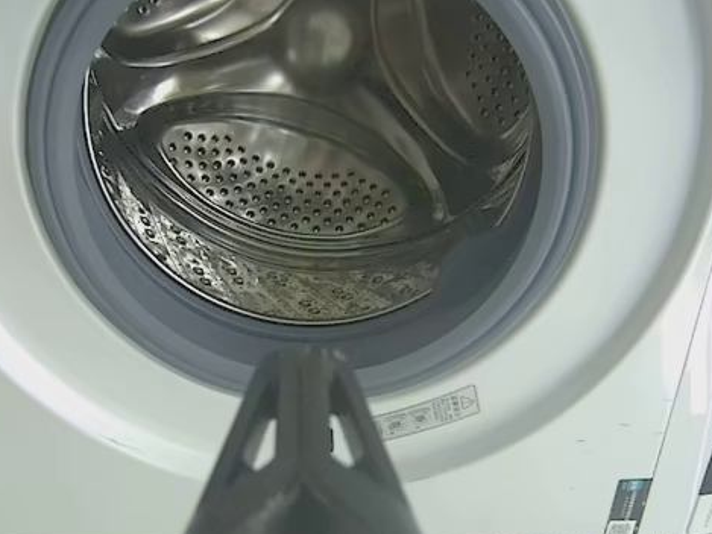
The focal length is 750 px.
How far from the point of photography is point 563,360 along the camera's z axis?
0.523 m

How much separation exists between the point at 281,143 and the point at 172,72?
14.1 cm

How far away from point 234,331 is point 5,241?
0.171 meters

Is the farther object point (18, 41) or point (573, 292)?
point (573, 292)

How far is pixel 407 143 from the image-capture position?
841 millimetres

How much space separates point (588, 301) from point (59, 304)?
0.358 metres

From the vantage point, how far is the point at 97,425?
1.788 ft

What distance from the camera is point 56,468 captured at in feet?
1.840

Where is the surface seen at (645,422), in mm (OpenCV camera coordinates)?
(205, 111, 532)

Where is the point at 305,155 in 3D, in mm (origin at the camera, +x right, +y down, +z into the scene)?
(-56, -120, 826)

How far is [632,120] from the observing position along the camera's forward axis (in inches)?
17.41

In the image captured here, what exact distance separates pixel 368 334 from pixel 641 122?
9.11 inches

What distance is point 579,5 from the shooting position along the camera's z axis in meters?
0.414

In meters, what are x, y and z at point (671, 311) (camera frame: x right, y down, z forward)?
(0.202, 0.030, 0.489)

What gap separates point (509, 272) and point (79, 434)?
333mm

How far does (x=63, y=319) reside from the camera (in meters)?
0.513

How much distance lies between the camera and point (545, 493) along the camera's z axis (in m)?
0.564

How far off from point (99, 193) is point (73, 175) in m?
0.024

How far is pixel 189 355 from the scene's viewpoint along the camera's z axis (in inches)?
20.89
